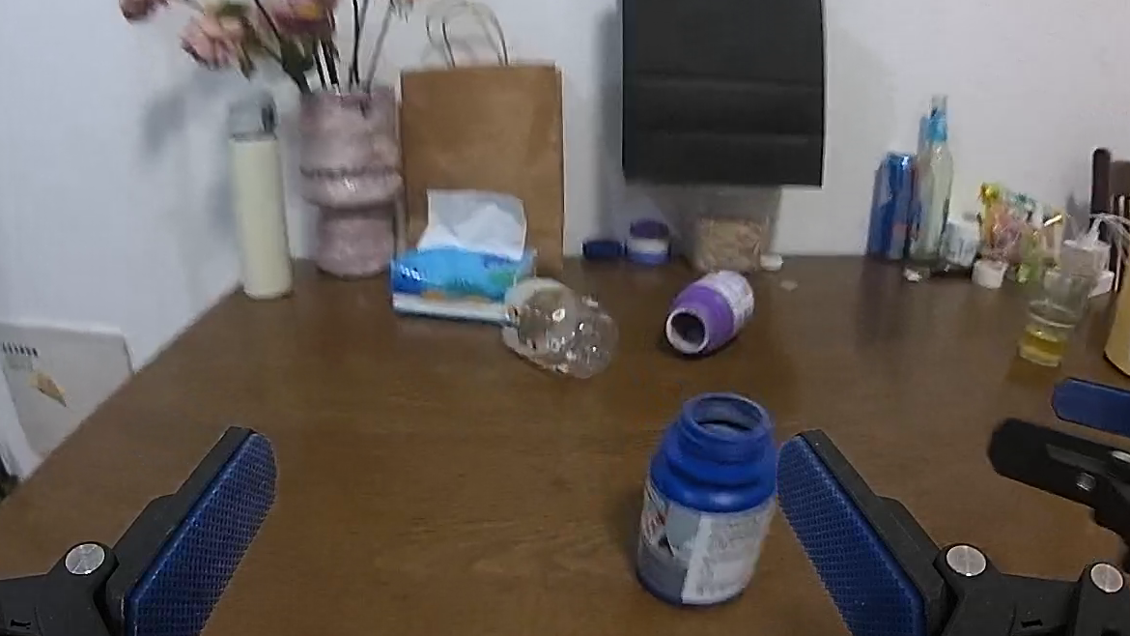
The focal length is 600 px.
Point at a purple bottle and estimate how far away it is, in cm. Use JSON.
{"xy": [708, 312], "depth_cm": 50.1}
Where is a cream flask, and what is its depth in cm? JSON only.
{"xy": [259, 211], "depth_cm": 63.8}
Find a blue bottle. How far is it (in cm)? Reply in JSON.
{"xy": [708, 504], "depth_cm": 23.3}
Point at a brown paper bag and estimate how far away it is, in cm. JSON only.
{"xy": [481, 156], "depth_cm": 75.0}
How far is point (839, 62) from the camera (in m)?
0.77
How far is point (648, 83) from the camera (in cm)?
67.3
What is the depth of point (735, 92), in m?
0.66
